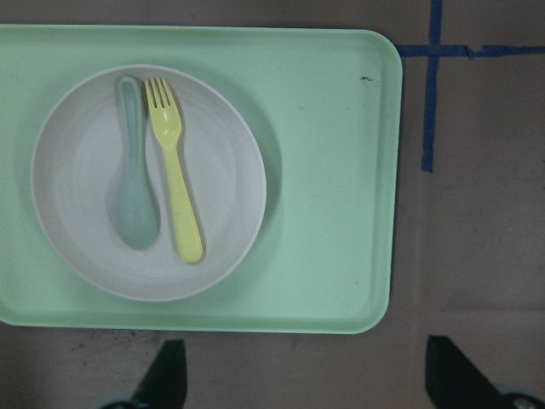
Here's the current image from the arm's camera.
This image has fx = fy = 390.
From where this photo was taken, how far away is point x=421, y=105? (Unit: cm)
34.7 cm.
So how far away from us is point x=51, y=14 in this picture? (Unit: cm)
33.6 cm.
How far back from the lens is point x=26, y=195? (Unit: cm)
35.8 cm.
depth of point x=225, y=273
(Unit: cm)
34.6 cm.
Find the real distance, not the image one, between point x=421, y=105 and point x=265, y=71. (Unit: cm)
14.0 cm.
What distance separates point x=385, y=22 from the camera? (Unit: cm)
33.7 cm.
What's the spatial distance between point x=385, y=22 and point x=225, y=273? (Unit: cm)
25.7 cm.
